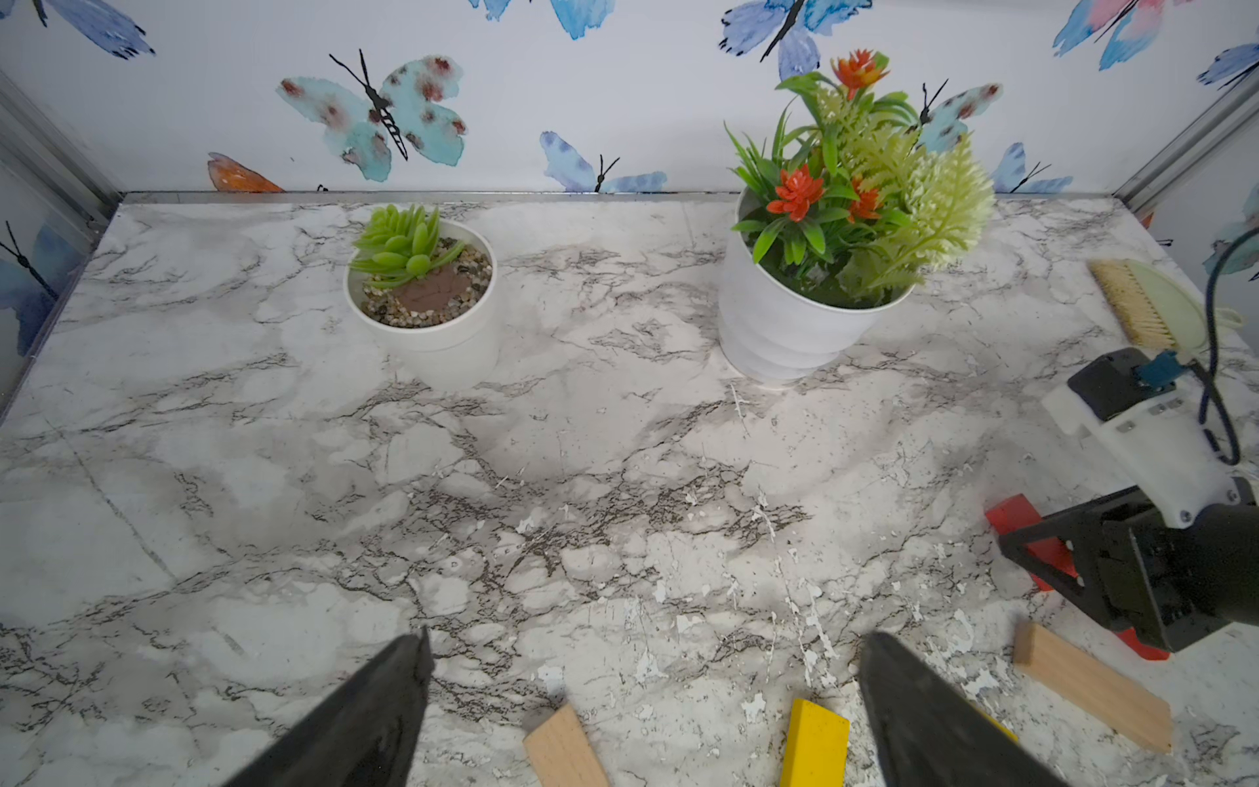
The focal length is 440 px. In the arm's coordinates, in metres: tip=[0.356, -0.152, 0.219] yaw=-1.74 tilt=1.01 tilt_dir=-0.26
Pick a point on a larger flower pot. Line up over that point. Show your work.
Larger flower pot: pixel (784, 334)
Going straight down, the gripper lands at: (589, 670)
Gap right in the image ~ 0.122 m
Gap up in the image ~ 0.187 m
Image right, in the arm's axes = (cos(yaw), sin(yaw)) = (cos(-1.74), sin(-1.74)) = (-0.168, -0.986)
Image up, in the arm's axes = (-sin(yaw), cos(yaw)) = (0.986, -0.168)
Move = gap right * image right + gap up * image up = 0.122 * (-0.168, -0.986) + 0.187 * (0.986, -0.168) = (0.164, -0.152) m
Target = tip + move = (0.356, -0.152) + (0.164, -0.152) = (0.520, -0.304) m
Distance to move = sqrt(0.164**2 + (-0.152)**2) = 0.224 m
Lined up before moving (within 0.02 m)? 0.224 >= 0.02, so no
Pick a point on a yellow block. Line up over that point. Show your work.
Yellow block: pixel (815, 758)
Going straight down, the gripper lands at: (589, 670)
Gap right in the image ~ 0.129 m
Gap up in the image ~ -0.042 m
Image right, in the arm's axes = (cos(yaw), sin(yaw)) = (cos(-1.74), sin(-1.74)) = (-0.168, -0.986)
Image up, in the arm's axes = (-sin(yaw), cos(yaw)) = (0.986, -0.168)
Move = gap right * image right + gap up * image up = 0.129 * (-0.168, -0.986) + (-0.042) * (0.986, -0.168) = (-0.063, -0.120) m
Target = tip + move = (0.356, -0.152) + (-0.063, -0.120) = (0.293, -0.272) m
Distance to move = sqrt((-0.063)**2 + (-0.120)**2) = 0.136 m
Lined up before moving (within 0.02 m)? 0.136 >= 0.02, so no
